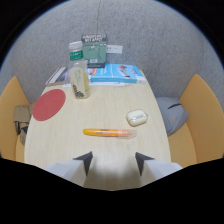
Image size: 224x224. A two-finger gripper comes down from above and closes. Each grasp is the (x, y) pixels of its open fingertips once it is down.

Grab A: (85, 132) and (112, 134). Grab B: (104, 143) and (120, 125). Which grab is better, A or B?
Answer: B

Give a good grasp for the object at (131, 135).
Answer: [[110, 127], [110, 141]]

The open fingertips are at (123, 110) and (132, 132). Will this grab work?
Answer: No

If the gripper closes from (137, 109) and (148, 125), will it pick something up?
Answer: Yes

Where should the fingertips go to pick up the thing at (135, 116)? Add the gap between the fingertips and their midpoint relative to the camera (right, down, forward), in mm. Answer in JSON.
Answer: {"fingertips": [[123, 113], [149, 125]], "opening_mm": 88, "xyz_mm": [72, 20, 252]}

